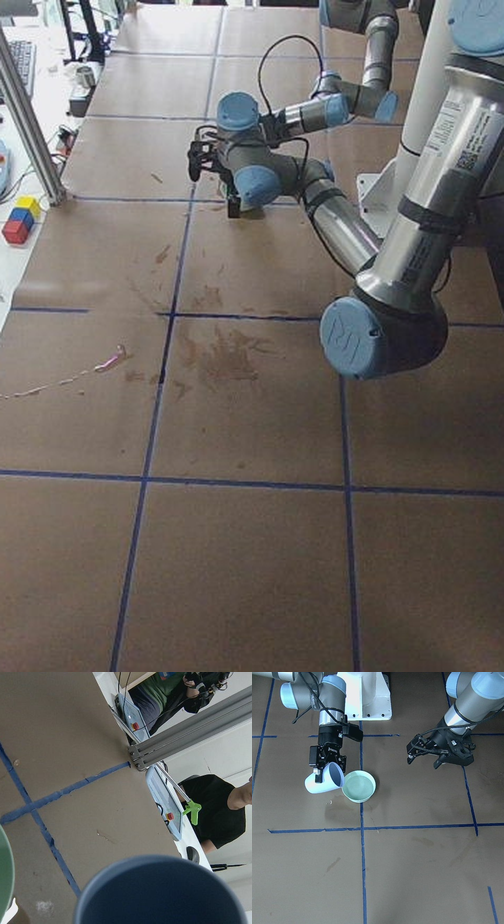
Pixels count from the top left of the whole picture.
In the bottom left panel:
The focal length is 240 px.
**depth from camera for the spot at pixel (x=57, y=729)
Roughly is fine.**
about 38cm

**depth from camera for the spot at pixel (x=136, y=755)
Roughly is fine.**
about 60cm

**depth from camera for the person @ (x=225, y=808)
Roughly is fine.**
about 148cm

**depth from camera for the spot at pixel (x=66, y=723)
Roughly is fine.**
about 41cm

